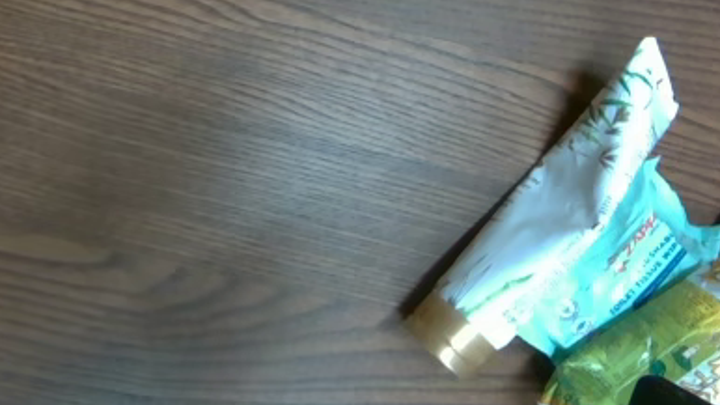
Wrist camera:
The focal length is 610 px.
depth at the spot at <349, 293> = 36.4 centimeters.
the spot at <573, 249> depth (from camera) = 33.1 centimeters.
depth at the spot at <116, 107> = 33.3 centimeters.
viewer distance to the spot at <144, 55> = 33.4 centimeters.
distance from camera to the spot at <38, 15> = 32.2 centimeters.
